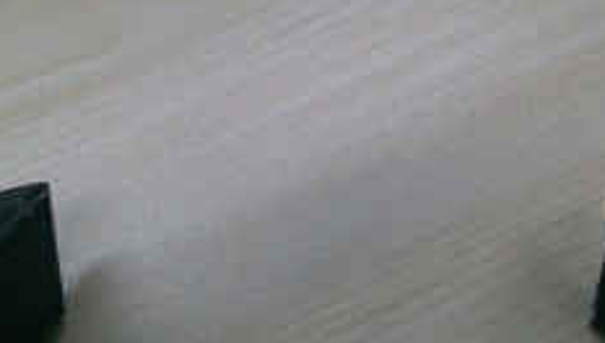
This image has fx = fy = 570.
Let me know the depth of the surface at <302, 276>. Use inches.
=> 4.1
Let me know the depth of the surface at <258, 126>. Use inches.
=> 4.6
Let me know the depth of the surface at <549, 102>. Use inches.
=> 4.8
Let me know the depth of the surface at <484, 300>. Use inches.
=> 4.0
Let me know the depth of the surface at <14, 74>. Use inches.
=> 4.8
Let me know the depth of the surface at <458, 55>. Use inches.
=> 5.0
